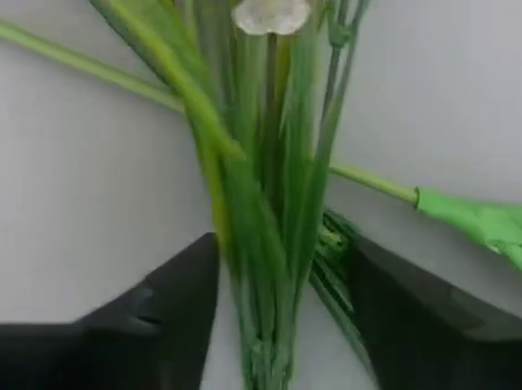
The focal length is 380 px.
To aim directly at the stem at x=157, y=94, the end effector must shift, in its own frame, up.
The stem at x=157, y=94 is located 6 cm from the end effector's fingertips.
